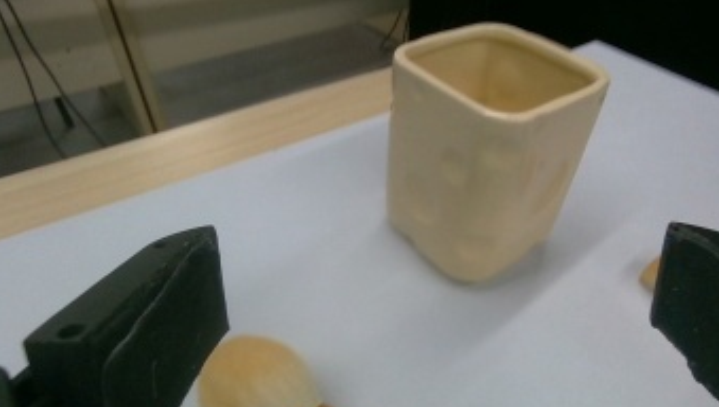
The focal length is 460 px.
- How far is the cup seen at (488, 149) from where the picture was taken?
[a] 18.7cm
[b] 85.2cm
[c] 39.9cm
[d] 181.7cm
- [a] 18.7cm
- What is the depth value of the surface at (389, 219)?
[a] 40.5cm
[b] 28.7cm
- [b] 28.7cm
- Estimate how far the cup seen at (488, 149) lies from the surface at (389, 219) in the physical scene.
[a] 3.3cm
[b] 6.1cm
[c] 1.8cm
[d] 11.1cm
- [d] 11.1cm
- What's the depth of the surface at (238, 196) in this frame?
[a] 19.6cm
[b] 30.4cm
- [b] 30.4cm
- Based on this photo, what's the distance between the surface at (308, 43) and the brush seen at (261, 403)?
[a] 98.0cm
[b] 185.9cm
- [b] 185.9cm
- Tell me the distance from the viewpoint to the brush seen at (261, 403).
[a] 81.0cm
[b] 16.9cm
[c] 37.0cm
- [b] 16.9cm
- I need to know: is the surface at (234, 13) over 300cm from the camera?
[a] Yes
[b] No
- [b] No
